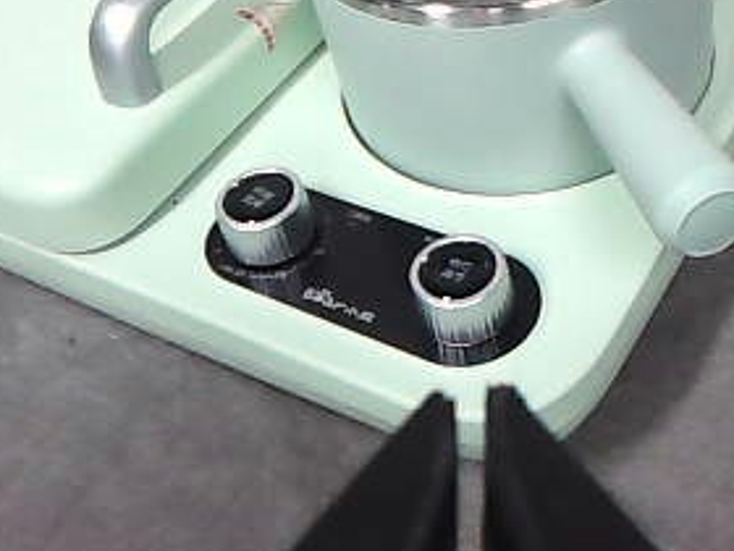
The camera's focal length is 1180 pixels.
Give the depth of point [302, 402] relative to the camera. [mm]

460 mm

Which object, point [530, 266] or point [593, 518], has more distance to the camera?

Point [530, 266]

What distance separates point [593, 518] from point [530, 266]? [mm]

317 mm

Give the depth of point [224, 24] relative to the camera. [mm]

478 mm

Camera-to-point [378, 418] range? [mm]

399 mm

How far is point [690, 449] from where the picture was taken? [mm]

411 mm

